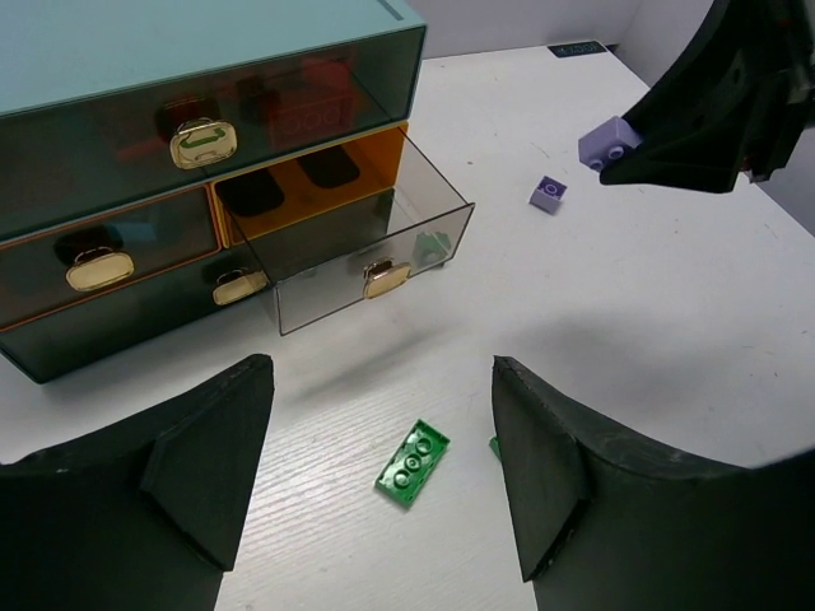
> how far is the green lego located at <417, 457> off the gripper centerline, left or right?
Right by 2.0 cm.
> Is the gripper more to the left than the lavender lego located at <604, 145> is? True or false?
True.
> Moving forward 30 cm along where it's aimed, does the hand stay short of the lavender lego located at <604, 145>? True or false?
False.
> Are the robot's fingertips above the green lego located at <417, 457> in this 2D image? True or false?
True.
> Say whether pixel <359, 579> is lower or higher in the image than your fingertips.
Lower.
